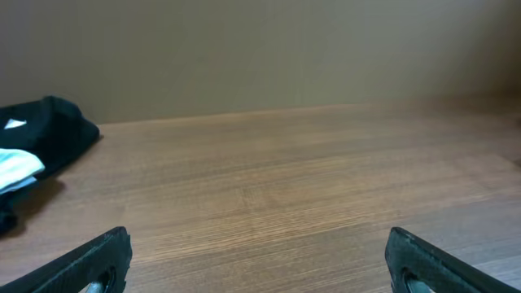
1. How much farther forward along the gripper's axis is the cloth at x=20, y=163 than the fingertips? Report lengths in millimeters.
233 mm
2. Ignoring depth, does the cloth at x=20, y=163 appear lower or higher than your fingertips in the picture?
higher
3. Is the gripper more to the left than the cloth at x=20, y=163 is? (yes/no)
no
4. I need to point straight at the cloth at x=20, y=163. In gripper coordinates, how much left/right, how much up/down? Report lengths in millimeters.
323 mm to the left, 102 mm down
